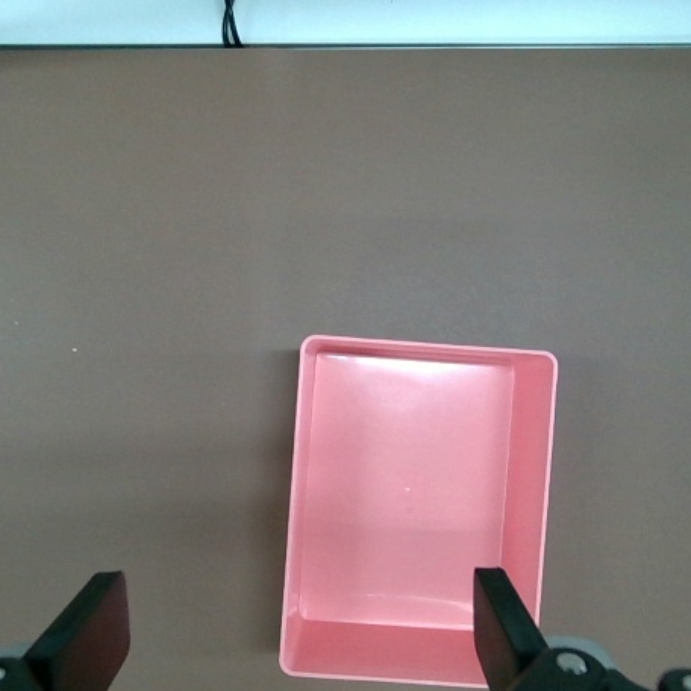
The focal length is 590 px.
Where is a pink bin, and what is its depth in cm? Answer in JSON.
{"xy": [422, 455], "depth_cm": 64.4}
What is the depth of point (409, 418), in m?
0.644
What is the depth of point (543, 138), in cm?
63.9
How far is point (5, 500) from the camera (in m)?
0.647
